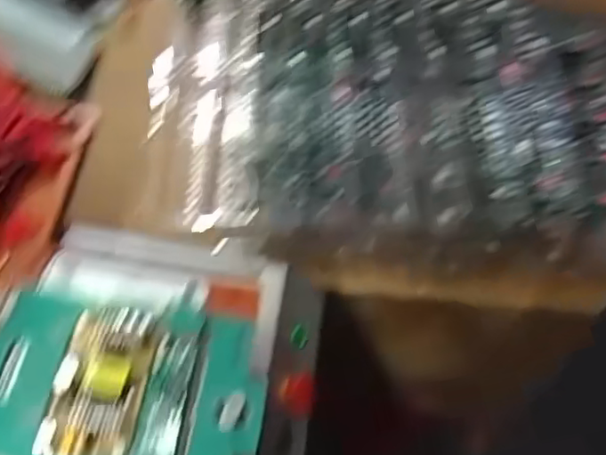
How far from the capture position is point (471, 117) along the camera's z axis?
25.04 inches

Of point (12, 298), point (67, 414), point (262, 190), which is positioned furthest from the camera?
point (262, 190)

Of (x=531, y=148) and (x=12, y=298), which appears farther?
(x=531, y=148)

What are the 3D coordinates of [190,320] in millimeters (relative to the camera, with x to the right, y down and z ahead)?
(-81, 67, 455)

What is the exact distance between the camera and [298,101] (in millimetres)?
648

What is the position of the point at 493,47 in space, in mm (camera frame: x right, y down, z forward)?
(179, -173, 653)

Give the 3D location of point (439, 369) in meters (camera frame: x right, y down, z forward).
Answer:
(0.161, 0.172, 0.820)

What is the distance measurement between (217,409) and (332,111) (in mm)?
330

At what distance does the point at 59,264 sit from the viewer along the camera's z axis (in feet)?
1.567

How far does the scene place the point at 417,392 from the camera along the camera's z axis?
0.860m

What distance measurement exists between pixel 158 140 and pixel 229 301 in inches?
8.71

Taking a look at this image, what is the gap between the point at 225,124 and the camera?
622 millimetres

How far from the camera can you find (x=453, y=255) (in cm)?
61.7

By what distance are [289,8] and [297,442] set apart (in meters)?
0.431

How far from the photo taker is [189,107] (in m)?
0.629

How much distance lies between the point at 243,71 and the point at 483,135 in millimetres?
237

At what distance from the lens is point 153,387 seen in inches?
17.07

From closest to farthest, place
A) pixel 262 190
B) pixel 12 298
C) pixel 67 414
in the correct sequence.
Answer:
pixel 67 414 < pixel 12 298 < pixel 262 190

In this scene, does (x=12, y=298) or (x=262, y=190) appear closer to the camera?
(x=12, y=298)

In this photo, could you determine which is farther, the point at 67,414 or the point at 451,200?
the point at 451,200

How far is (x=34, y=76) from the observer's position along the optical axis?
2.619 ft

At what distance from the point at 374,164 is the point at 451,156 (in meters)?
0.068

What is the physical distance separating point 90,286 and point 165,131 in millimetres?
211
